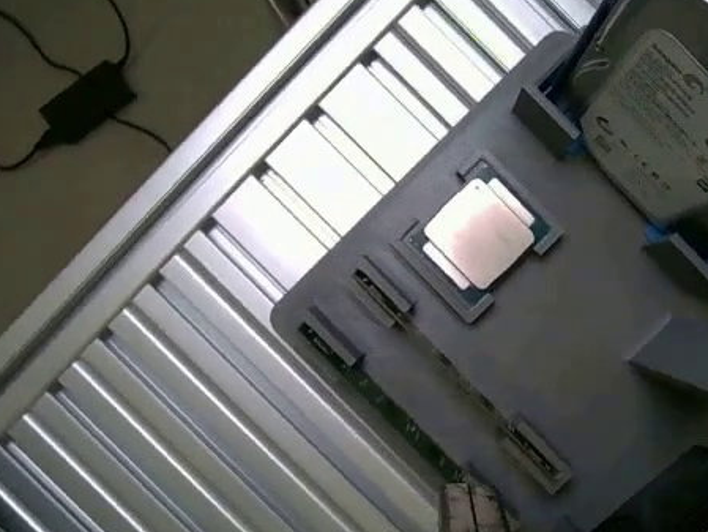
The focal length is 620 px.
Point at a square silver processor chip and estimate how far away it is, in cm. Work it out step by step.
Position in the image: (480, 232)
Endpoints: (443, 270), (516, 197)
Span in the image = √((516 - 443)² + (270 - 197)²) = 103 px
Real span ≈ 4.9 cm
Depth = focal length × real span / span in the image = 620 × 4.9 / 103 = 29.5 cm
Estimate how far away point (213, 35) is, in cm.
115.1
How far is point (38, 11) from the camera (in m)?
1.169
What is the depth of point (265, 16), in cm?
114.4
